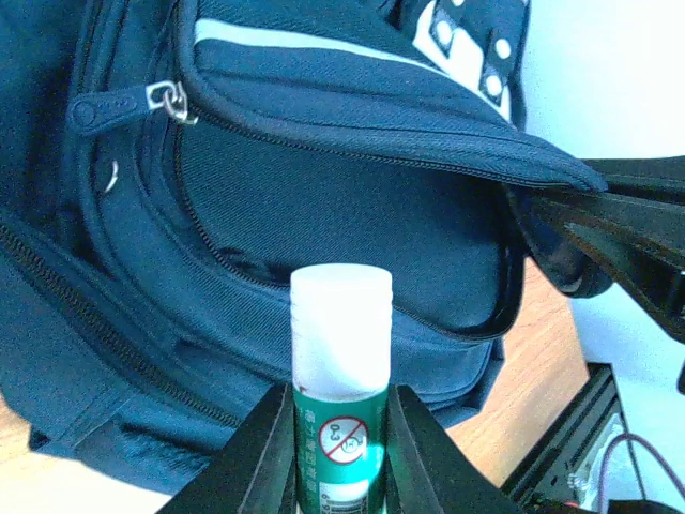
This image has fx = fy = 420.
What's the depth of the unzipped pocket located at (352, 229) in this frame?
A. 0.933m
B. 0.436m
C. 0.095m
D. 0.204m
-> D. 0.204m
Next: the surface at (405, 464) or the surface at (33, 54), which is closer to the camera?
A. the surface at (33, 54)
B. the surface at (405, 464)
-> B. the surface at (405, 464)
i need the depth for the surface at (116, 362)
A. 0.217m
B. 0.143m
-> B. 0.143m
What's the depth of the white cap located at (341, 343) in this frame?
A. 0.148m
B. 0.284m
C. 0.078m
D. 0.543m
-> C. 0.078m
